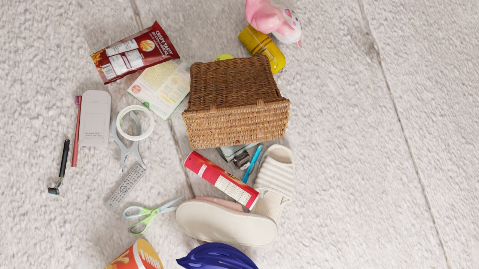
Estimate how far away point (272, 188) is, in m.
0.920
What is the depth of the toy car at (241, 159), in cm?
92.0
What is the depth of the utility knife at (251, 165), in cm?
95.5
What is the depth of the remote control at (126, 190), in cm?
90.4
